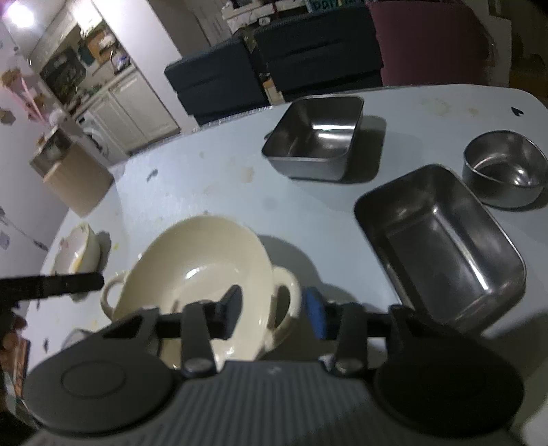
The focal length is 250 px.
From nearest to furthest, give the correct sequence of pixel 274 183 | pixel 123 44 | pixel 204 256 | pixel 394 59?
pixel 204 256 → pixel 274 183 → pixel 394 59 → pixel 123 44

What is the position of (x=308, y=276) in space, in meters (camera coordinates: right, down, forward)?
(0.032, 0.041, 0.236)

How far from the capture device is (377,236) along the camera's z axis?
22.4cm

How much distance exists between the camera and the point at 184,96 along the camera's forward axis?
2.800 feet

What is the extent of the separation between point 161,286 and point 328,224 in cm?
19.7

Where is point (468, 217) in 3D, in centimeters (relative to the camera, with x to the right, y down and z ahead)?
(16.8, -1.3, 17.4)

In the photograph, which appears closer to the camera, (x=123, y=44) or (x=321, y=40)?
(x=321, y=40)

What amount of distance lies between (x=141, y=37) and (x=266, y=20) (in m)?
0.99

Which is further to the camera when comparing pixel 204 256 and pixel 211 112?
pixel 211 112

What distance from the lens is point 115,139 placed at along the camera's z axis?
235.9 cm

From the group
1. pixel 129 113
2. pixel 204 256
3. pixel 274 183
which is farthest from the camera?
pixel 129 113

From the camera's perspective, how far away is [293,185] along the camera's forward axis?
0.31 m

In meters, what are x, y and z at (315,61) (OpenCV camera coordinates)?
(0.133, -0.555, 0.680)

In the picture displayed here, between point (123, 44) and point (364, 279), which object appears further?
point (123, 44)

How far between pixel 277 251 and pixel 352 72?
2.472ft

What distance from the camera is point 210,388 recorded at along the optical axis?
0.157 feet

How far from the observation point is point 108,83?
1.75 m

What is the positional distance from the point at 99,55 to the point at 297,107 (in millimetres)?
3060

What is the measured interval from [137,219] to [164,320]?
0.38m

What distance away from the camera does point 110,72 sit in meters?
2.00

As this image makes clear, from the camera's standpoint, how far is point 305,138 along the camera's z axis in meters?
0.34

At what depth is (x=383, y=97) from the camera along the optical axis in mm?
347

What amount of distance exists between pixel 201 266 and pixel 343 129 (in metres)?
0.26
